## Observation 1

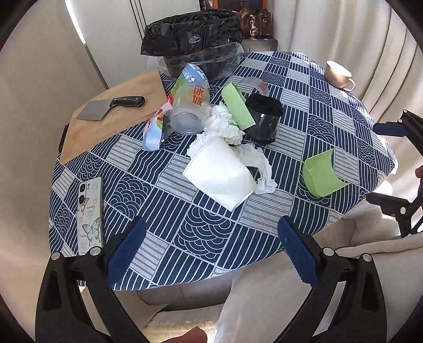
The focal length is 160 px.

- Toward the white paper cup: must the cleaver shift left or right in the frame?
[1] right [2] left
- 1
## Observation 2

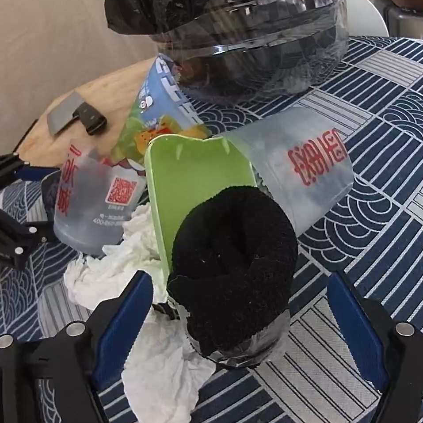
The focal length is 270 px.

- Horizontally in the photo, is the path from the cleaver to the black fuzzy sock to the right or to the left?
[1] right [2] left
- 1
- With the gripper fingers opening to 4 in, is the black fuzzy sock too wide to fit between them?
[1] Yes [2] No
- 2
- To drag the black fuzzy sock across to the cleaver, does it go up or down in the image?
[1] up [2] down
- 1
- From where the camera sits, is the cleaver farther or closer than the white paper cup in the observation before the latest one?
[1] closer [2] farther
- 2
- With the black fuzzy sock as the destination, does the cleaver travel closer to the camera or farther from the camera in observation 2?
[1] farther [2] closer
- 2
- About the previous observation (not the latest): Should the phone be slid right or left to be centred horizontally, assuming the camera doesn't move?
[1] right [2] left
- 1
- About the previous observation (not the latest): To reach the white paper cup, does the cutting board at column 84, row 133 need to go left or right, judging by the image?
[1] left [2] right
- 2
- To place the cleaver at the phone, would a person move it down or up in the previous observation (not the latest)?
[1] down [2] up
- 1
